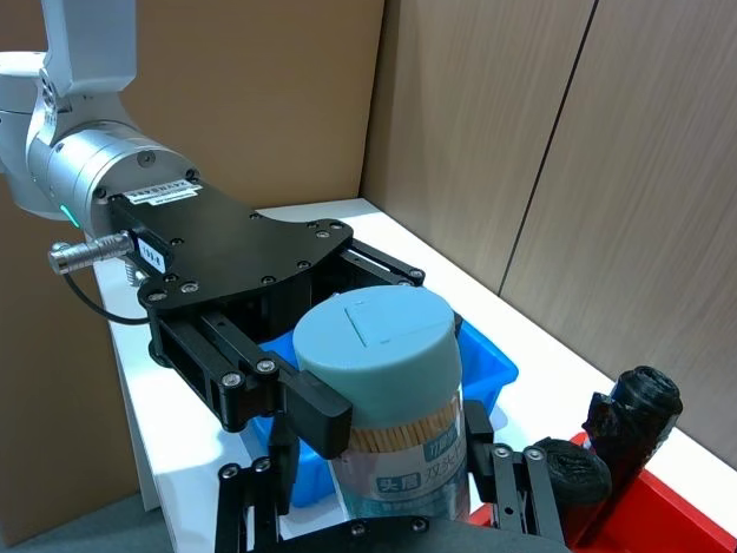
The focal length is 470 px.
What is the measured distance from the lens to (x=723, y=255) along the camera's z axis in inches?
17.46

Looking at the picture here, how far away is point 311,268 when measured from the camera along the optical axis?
0.556 ft

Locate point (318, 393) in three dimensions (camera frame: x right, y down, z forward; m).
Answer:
(-0.013, 0.031, 0.122)

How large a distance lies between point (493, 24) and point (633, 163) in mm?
265

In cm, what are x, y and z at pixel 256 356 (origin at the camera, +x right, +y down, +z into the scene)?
(-3.2, 2.3, 13.1)

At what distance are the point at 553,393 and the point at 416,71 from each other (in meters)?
0.525

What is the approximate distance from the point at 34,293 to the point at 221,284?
2.228ft

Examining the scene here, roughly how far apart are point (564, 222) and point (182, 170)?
491 millimetres

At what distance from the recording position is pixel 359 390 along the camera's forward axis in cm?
12.1

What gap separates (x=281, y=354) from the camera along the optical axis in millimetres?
479

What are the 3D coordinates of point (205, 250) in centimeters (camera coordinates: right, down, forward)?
(-5.9, -0.9, 16.9)

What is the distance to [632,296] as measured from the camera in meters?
0.525

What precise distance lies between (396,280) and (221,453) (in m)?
0.301

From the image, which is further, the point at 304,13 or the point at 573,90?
the point at 304,13

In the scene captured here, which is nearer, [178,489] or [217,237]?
[217,237]

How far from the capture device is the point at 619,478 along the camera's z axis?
32.6 centimetres

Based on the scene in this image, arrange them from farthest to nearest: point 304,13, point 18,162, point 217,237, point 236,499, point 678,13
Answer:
point 304,13
point 678,13
point 18,162
point 217,237
point 236,499

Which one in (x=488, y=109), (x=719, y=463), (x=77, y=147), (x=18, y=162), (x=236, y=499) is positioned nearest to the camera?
(x=236, y=499)

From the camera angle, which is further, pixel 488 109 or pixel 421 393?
pixel 488 109

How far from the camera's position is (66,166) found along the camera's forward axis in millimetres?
208

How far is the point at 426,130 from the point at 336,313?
65.2cm

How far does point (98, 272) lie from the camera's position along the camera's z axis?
0.598m

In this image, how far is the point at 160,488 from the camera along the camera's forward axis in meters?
0.365
